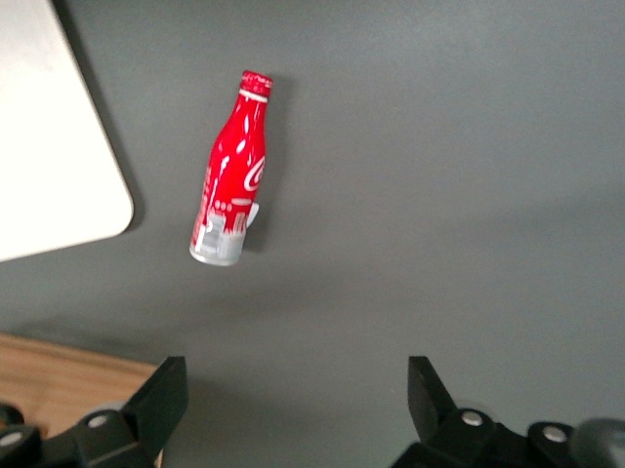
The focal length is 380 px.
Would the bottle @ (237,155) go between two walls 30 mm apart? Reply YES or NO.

NO

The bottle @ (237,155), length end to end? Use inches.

7.2 in

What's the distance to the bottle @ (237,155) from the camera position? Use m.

0.341 m

